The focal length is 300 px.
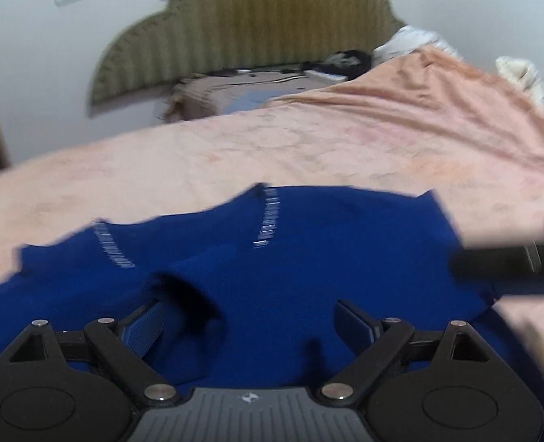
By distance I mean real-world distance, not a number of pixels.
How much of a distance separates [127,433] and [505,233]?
0.351 meters

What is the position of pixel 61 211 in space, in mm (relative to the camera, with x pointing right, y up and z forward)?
(-265, 14, 319)

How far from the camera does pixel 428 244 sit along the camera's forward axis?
0.781 feet

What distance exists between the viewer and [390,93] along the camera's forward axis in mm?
573

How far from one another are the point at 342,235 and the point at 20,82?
4.534 ft

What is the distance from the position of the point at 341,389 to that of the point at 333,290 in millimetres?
152

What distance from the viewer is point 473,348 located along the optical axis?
2.97 inches

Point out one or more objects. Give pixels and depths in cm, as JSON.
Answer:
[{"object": "pink bedsheet", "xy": [293, 151], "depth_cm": 42.0}, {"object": "dark blue garment", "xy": [313, 260], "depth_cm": 23.3}, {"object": "padded olive headboard", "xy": [252, 30], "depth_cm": 122.6}]

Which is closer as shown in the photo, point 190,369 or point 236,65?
point 190,369

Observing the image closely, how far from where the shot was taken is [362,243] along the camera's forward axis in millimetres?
249

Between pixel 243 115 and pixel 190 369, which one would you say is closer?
pixel 190 369

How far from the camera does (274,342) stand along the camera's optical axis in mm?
174

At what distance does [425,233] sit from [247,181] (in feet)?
0.669

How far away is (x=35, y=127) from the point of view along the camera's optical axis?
972mm

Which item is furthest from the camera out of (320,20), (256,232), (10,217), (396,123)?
(320,20)

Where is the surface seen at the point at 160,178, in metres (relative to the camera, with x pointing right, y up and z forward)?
(-0.144, 0.056, 0.372)

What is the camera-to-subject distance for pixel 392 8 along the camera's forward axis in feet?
5.080

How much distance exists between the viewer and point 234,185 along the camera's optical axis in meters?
0.346
